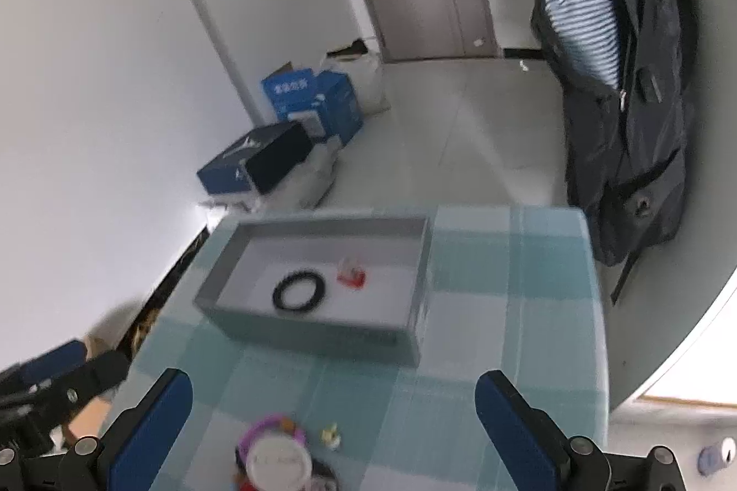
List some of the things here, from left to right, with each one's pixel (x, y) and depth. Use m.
- blue cardboard box: [255, 163]; 1.008 m
- purple hair tie: [273, 421]; 0.242 m
- black beaded bracelet: [294, 278]; 0.331 m
- white plastic bag: [304, 186]; 1.088 m
- blue cardboard box: [325, 103]; 1.250 m
- small red object: [350, 274]; 0.304 m
- white plastic bag: [365, 72]; 1.361 m
- gray open box: [383, 320]; 0.272 m

